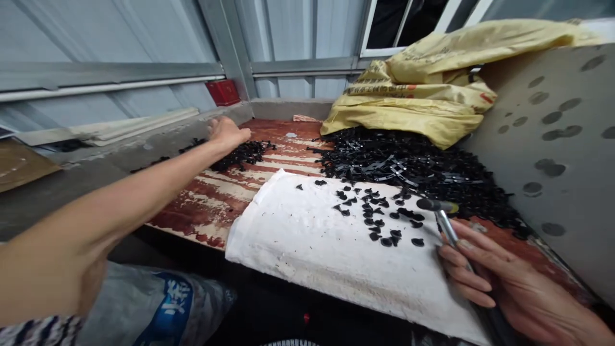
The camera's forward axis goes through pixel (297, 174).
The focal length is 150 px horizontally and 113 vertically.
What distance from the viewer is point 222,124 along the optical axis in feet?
0.929

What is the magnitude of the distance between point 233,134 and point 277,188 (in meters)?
0.175

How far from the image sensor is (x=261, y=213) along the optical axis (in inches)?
11.67

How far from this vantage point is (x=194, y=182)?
418 millimetres

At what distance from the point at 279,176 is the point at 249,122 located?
64.6cm

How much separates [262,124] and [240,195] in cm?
62.5

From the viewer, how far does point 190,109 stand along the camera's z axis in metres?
0.627

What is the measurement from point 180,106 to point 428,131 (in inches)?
36.12

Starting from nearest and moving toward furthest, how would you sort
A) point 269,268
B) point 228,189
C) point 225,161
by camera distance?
point 269,268 < point 228,189 < point 225,161

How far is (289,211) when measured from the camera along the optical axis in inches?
11.78

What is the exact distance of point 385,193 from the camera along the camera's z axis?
12.49 inches

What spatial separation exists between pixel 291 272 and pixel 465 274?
0.710 ft

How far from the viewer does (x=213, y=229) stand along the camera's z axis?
0.964ft

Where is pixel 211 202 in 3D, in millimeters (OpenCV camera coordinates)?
(-203, 88, 355)

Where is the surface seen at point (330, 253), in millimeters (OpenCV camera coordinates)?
(51, 162, 230)

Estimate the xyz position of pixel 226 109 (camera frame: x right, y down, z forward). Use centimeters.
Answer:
(-34.4, -42.0, 73.1)

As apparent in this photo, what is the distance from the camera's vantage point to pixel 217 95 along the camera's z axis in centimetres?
72.5

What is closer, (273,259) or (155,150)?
(273,259)

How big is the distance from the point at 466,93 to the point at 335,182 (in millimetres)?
440

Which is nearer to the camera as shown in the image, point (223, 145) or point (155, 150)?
point (223, 145)

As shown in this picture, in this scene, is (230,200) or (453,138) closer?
(230,200)

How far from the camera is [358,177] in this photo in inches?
14.05

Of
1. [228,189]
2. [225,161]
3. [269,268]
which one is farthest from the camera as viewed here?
[225,161]
